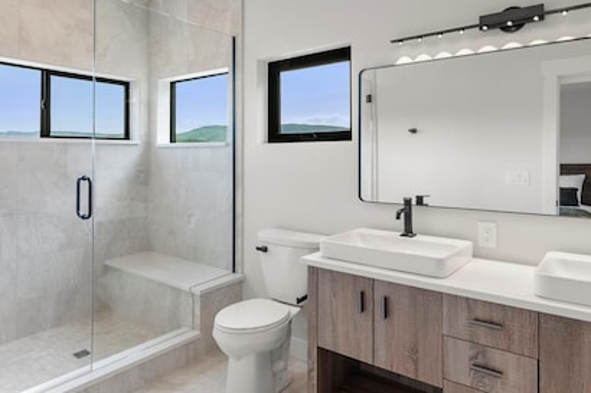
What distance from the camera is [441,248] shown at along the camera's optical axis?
2103mm

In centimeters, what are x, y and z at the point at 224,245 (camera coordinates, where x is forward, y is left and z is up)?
(311, 55, -36)

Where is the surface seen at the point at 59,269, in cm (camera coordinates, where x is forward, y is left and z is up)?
(273, 163, -50)

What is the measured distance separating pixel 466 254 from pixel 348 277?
556mm

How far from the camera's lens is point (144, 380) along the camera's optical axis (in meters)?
2.43

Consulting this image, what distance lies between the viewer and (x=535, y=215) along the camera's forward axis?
2030 mm

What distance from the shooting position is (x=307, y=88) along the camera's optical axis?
280cm

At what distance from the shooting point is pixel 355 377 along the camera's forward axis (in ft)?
7.78

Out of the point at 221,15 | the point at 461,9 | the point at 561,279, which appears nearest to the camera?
the point at 561,279

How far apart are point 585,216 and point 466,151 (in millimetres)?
539

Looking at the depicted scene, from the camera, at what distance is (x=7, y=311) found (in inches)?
102

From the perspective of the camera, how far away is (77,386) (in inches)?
82.5

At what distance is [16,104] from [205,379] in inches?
82.9

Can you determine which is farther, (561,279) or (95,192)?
(95,192)

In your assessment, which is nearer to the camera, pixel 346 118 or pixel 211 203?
pixel 346 118

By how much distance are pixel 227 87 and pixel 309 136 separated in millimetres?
767

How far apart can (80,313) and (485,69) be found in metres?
2.85

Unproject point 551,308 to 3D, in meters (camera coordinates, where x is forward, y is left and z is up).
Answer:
(1.54, -0.84, -0.36)

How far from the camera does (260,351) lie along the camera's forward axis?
2247mm

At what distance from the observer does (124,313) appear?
2.85m

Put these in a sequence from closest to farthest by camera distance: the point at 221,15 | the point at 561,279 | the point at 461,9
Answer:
the point at 561,279
the point at 461,9
the point at 221,15

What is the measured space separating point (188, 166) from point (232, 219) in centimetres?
54

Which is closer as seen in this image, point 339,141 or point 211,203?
point 339,141
